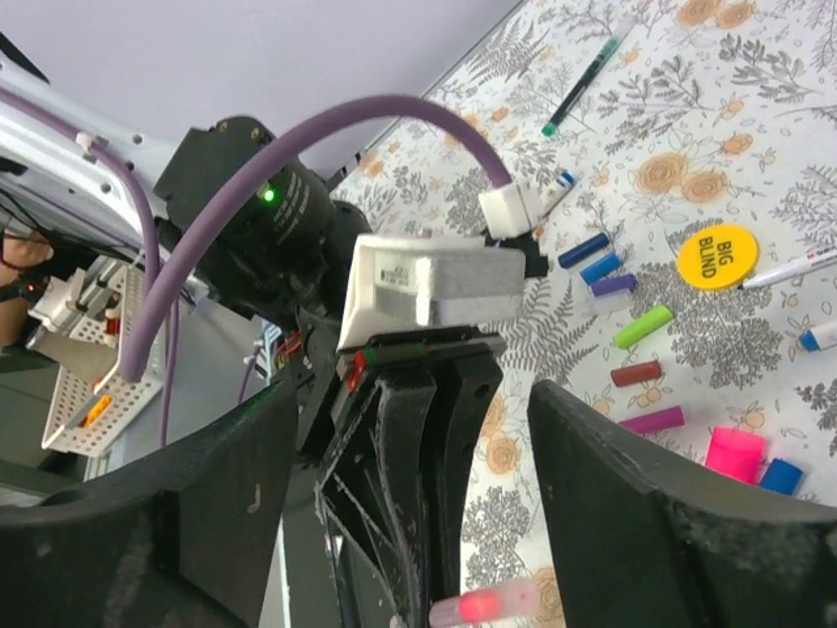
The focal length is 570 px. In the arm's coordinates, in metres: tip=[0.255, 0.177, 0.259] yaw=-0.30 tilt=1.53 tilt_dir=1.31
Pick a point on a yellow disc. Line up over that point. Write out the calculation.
Yellow disc: at (719, 254)
Spot straight below the gripper: (708, 567)
Offset right in the picture ≈ 0.066 m
Offset up in the picture ≈ 0.186 m
Picture right, in the arm's axes = (cos(yaw), sin(yaw)) = (cos(-0.30), sin(-0.30)) = (0.955, -0.296)
Picture up, in the arm's axes = (-sin(yaw), cos(yaw)) = (0.296, 0.955)
Move = offset right * picture right + offset up * picture up = 0.066 * (0.955, -0.296) + 0.186 * (0.296, 0.955) = (0.118, 0.158) m
Target = tip + move = (0.255, 0.177) + (0.118, 0.158) = (0.373, 0.335) m
Distance to move = sqrt(0.118^2 + 0.158^2) = 0.197 m
Lined up before moving (within 0.02 m)? 0.197 >= 0.02, so no
